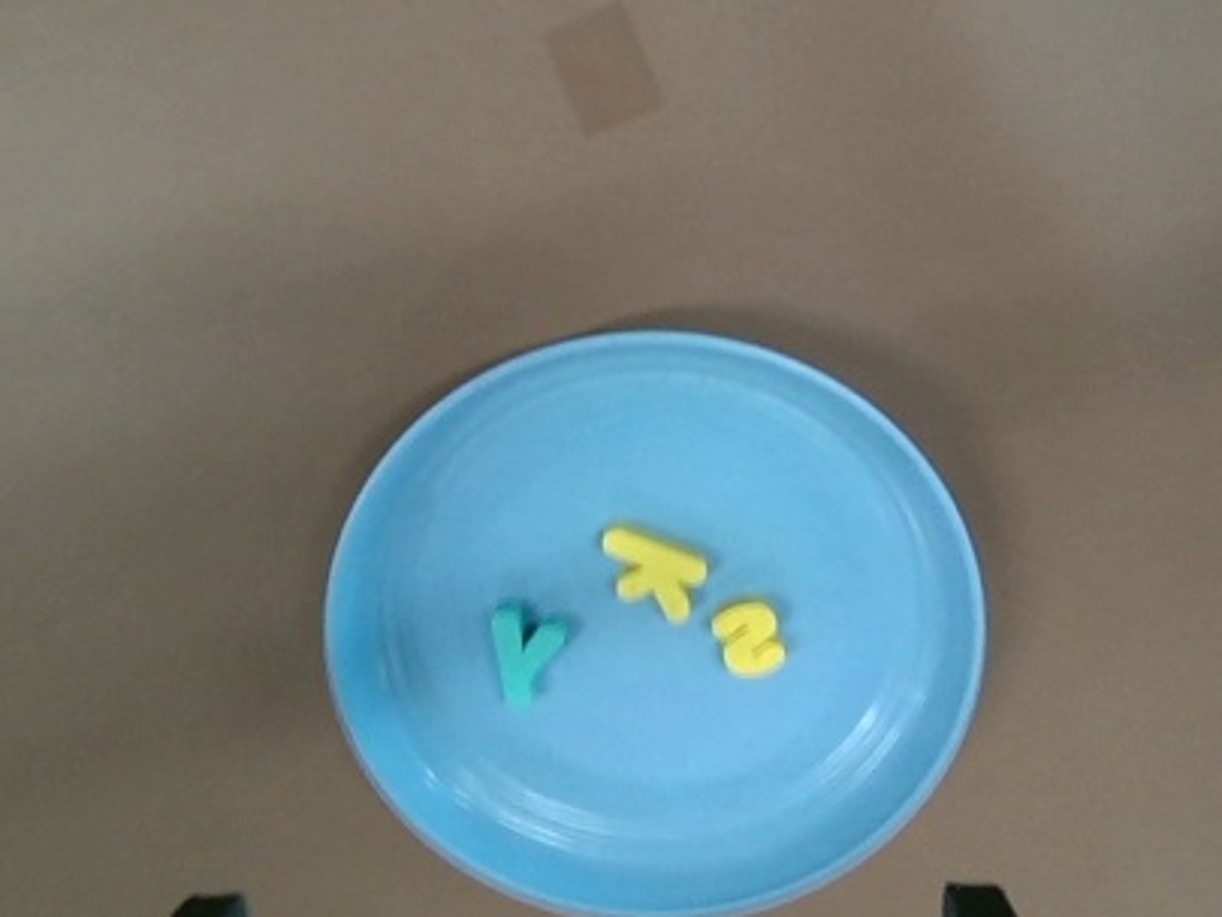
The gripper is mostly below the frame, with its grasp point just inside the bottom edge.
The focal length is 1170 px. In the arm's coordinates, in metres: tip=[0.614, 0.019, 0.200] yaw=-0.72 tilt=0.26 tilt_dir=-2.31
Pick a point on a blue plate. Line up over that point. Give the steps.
Blue plate: pixel (662, 788)
Going straight down, the gripper lands at: (643, 452)
Offset right in the image ≈ 0.002 m
Offset up in the image ≈ -0.118 m
Image right, in the arm's axes = (cos(yaw), sin(yaw)) = (cos(-0.72), sin(-0.72)) = (0.752, -0.659)
Image up, in the arm's axes = (-sin(yaw), cos(yaw)) = (0.659, 0.752)
Move = offset right · image right + offset up · image up = 0.002 · (0.752, -0.659) + (-0.118) · (0.659, 0.752) = (-0.076, -0.090) m
Goal = tip + move = (0.614, 0.019) + (-0.076, -0.090) = (0.538, -0.071) m
Length of the move = √((-0.076)² + (-0.090)²) = 0.118 m
Already lined up (within 0.02 m)? 0.118 ≥ 0.02, so no
